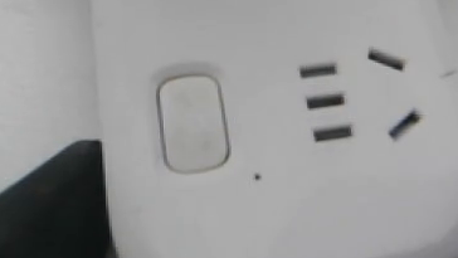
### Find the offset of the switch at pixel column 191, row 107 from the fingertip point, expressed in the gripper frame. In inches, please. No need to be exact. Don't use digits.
left: one inch, up: one inch, back: zero inches

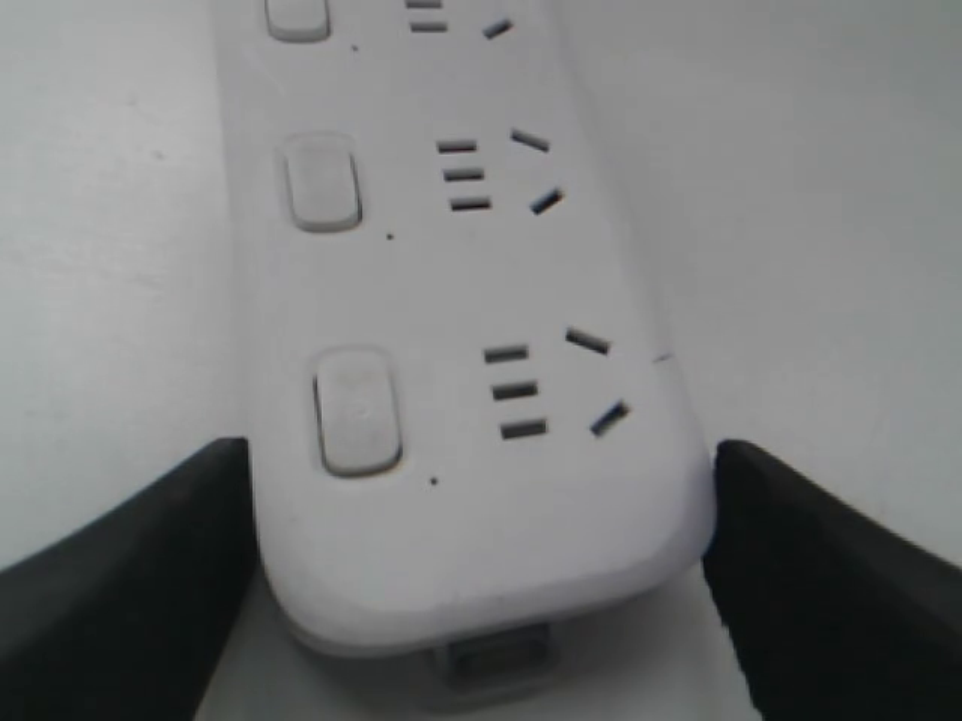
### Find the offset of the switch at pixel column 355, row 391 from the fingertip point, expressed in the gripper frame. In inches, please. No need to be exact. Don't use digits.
left: one inch, up: one inch, back: zero inches

